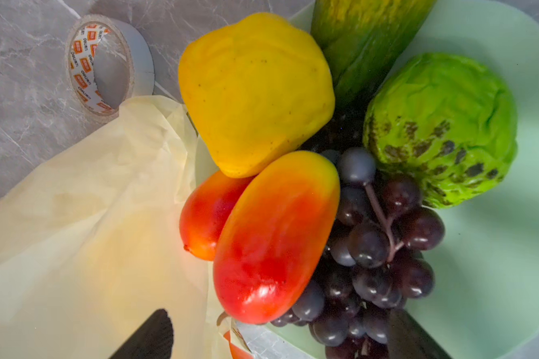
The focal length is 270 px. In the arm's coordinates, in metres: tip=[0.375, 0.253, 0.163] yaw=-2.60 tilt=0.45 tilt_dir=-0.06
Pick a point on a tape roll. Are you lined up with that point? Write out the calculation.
Tape roll: at (95, 28)
Where the gripper would land: (297, 289)
Offset right in the image ~ -0.245 m
Offset up in the image ~ 0.137 m
Image right, in the arm's axes = (cos(yaw), sin(yaw)) = (cos(-2.60), sin(-2.60)) = (-0.857, -0.516)
Image up, in the arm's axes = (-sin(yaw), cos(yaw)) = (0.516, -0.857)
Move = offset right * image right + offset up * image up = -0.245 * (-0.857, -0.516) + 0.137 * (0.516, -0.857) = (0.281, 0.009) m
Goal = tip + move = (0.375, 0.253) + (0.281, 0.009) = (0.656, 0.262) m
Distance to move = sqrt(0.281**2 + 0.009**2) = 0.281 m
Lined up (within 0.02 m)? 0.281 >= 0.02, so no
